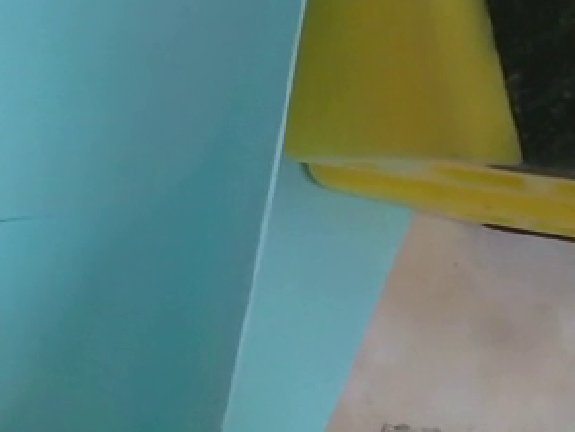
### The point at [47, 415] is how far from the camera, in cm? Leave out the unit.
9.7

### The point at [449, 244] or the point at [175, 135], which one's closer?
point at [175, 135]

### Straight-line distance, the point at [150, 82] to the point at [6, 47], in cm? Leave out the unit.
2.4

